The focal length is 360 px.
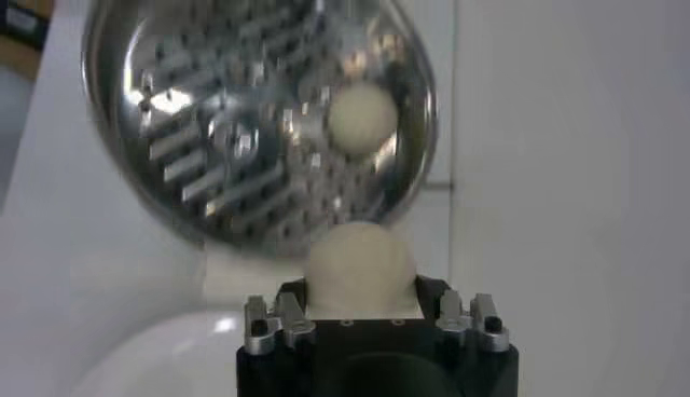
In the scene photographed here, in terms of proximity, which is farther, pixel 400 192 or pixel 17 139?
pixel 17 139

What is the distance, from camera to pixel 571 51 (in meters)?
0.466

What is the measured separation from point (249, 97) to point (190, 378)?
13.05 inches

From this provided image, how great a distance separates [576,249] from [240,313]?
409 millimetres

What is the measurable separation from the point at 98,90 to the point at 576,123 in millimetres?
506

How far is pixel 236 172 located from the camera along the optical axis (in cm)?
34.1

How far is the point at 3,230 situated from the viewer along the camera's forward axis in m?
0.380

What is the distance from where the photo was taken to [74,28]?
17.24 inches

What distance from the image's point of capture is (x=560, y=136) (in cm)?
46.4

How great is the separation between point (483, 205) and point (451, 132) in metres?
0.156

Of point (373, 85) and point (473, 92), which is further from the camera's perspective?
point (473, 92)

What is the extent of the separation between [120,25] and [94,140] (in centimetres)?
19.1

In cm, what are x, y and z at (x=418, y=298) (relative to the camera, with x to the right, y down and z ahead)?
(4.3, 5.7, 21.7)

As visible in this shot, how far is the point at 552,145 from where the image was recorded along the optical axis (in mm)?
472

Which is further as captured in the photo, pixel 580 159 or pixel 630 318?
pixel 580 159

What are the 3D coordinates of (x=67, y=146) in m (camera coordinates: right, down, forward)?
(-0.330, -0.070, 0.414)

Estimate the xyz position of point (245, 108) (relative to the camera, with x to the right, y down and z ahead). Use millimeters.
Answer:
(-102, -96, 351)

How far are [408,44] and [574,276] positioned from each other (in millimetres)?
325

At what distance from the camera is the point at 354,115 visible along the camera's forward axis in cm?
35.9

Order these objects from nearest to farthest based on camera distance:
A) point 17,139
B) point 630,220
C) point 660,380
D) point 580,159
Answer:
1. point 660,380
2. point 630,220
3. point 580,159
4. point 17,139

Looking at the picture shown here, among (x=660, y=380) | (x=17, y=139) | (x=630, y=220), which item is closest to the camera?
(x=660, y=380)

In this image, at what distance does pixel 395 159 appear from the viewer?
0.384 m

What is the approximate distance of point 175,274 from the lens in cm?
43.4
